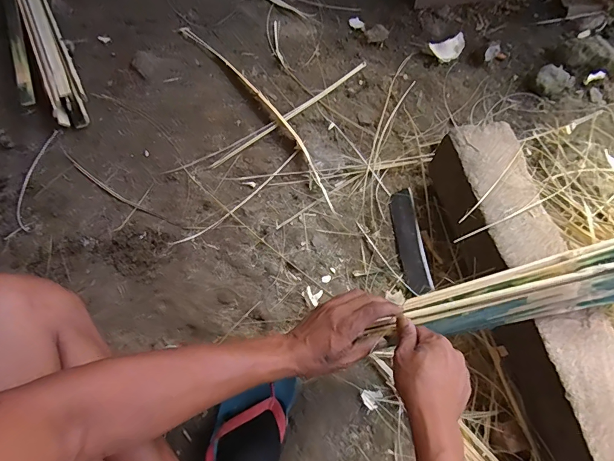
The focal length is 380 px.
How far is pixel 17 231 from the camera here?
27.97 inches

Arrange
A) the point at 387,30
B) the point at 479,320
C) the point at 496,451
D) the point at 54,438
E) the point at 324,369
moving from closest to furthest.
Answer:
the point at 54,438 → the point at 324,369 → the point at 479,320 → the point at 496,451 → the point at 387,30

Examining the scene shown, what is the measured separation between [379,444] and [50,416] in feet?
1.571

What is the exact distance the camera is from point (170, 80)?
791 mm

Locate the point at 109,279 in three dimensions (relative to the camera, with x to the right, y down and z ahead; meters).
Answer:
(-0.347, 0.086, 0.673)

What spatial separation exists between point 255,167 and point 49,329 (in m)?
0.434

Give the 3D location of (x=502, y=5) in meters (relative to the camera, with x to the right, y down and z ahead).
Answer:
(0.461, -0.529, 0.903)

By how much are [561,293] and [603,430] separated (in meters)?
0.167

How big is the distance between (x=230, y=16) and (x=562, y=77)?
0.739 m

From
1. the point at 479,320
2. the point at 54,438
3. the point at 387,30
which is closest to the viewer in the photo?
the point at 54,438

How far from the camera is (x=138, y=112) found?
0.763m

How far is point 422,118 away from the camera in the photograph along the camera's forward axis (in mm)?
805

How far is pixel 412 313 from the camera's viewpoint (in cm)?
51.8

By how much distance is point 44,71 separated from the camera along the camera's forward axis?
0.753 meters

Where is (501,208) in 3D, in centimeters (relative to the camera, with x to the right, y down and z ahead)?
(29.8, -3.4, 58.8)

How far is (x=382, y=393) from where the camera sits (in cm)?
60.7

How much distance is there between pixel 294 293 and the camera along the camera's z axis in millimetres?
671

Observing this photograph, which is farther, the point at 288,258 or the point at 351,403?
the point at 288,258

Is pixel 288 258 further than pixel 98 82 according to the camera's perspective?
No

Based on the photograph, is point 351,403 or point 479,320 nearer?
point 479,320

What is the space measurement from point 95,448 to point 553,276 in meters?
0.540

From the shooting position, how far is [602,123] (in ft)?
2.578

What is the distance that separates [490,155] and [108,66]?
776mm
